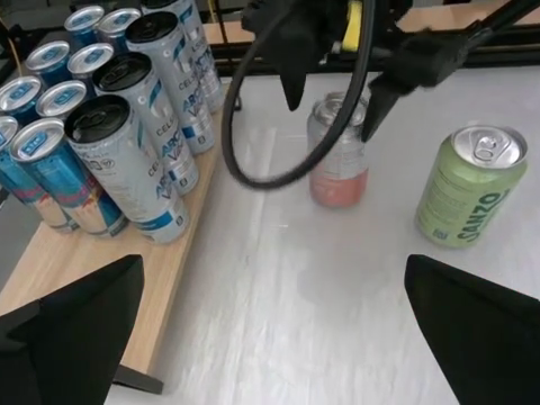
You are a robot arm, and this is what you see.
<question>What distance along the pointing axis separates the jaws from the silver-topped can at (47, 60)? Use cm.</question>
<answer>Approximately 32.8 centimeters</answer>
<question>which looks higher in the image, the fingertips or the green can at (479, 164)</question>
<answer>The green can at (479, 164)</answer>
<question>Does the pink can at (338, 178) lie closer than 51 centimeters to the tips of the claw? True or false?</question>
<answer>True</answer>
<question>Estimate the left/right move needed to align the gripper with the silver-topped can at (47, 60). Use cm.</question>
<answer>21.9 centimeters to the left</answer>
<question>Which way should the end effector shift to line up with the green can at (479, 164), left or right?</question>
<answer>Right</answer>
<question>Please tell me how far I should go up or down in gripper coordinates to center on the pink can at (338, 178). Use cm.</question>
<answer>4.6 centimeters down</answer>
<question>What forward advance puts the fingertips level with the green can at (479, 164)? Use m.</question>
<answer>Approximately 0.179 meters</answer>
